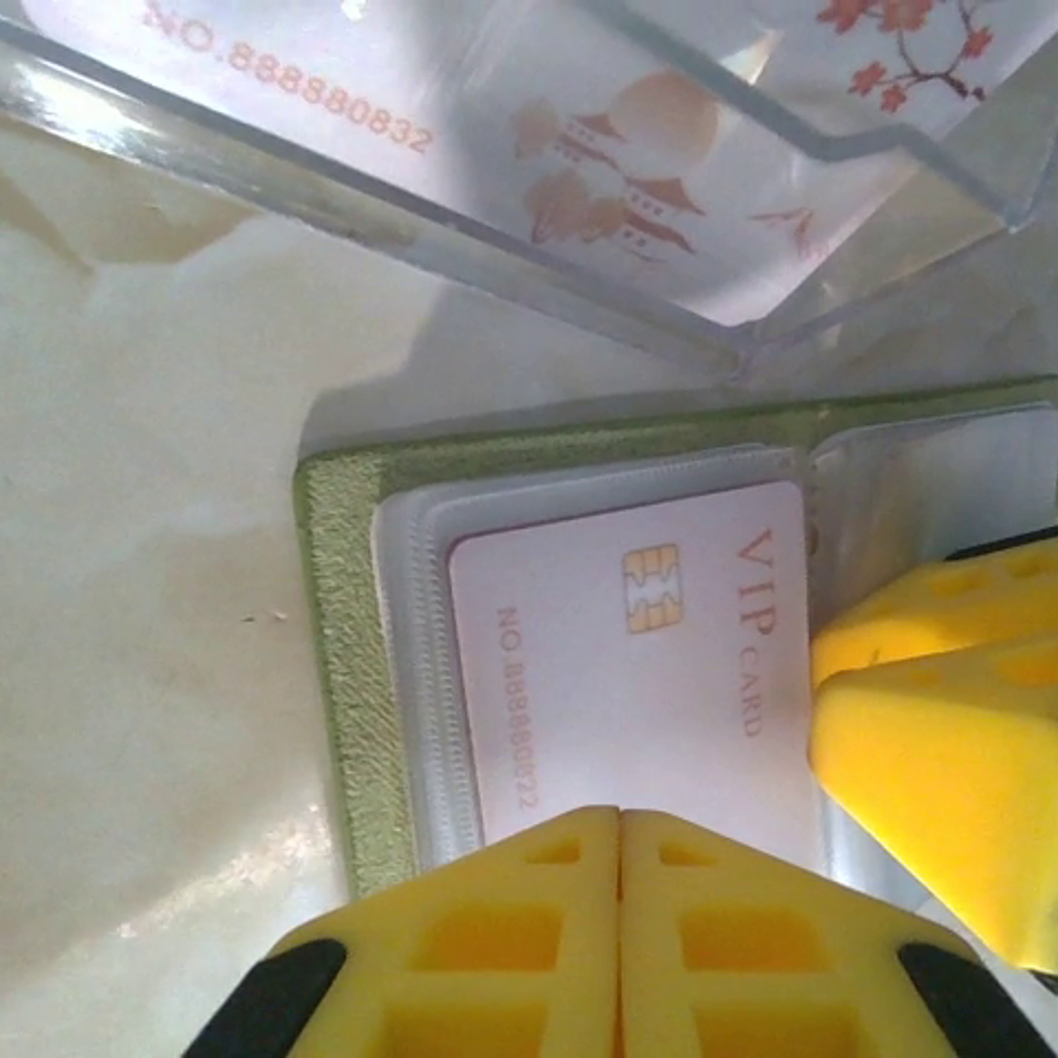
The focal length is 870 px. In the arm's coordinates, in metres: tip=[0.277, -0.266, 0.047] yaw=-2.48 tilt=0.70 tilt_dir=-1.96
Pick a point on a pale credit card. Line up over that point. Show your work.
Pale credit card: at (651, 662)
Going straight down, the gripper lands at: (521, 785)
Error right in the picture ~ 0.019 m
Error up in the picture ~ 0.014 m
Picture right, in the arm's axes = (cos(yaw), sin(yaw)) = (cos(-2.48), sin(-2.48)) = (-0.789, -0.614)
Picture up, in the arm's axes = (-sin(yaw), cos(yaw)) = (0.614, -0.789)
Move = error right * picture right + error up * picture up = 0.019 * (-0.789, -0.614) + 0.014 * (0.614, -0.789) = (-0.006, -0.023) m
New position = tip + move = (0.277, -0.266) + (-0.006, -0.023) = (0.271, -0.289) m
Distance to move = sqrt((-0.006)**2 + (-0.023)**2) = 0.024 m
Lined up before moving (within 0.02 m)? 0.024 >= 0.02, so no
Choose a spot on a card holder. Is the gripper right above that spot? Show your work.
Card holder: at (342, 662)
Going straight down, the gripper lands at: (521, 785)
Error right in the picture ~ -0.019 m
Error up in the picture ~ 0.018 m
Picture right, in the arm's axes = (cos(yaw), sin(yaw)) = (cos(-2.48), sin(-2.48)) = (-0.789, -0.614)
Picture up, in the arm's axes = (-sin(yaw), cos(yaw)) = (0.614, -0.789)
Move = error right * picture right + error up * picture up = -0.019 * (-0.789, -0.614) + 0.018 * (0.614, -0.789) = (0.026, -0.003) m
New position = tip + move = (0.277, -0.266) + (0.026, -0.003) = (0.303, -0.269) m
Distance to move = sqrt(0.026**2 + (-0.003)**2) = 0.026 m
Lined up (within 0.02 m)? 0.026 >= 0.02, so no
